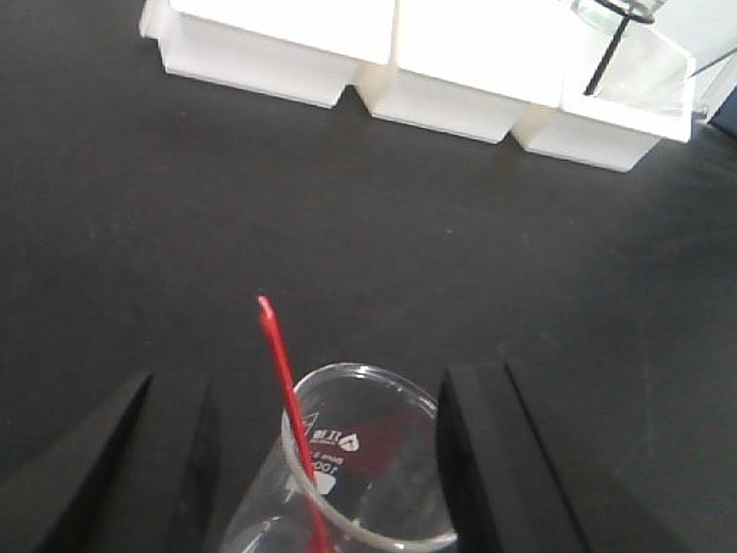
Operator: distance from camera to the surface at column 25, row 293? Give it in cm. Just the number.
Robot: 28
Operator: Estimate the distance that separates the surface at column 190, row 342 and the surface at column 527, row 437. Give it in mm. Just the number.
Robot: 228
